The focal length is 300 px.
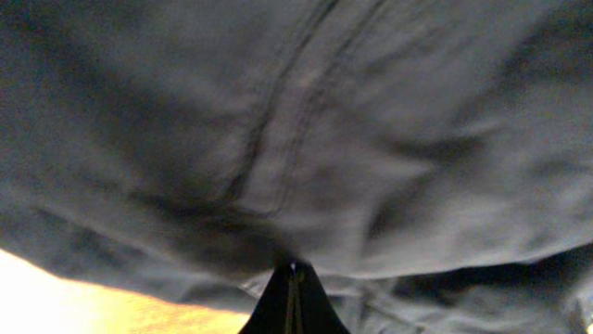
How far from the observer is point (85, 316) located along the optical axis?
0.115 metres

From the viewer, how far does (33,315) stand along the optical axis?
0.356 ft

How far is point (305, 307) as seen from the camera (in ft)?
0.210

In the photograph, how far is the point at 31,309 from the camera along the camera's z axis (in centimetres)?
10.7

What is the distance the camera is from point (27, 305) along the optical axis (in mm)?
106

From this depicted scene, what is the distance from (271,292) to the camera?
0.071 meters
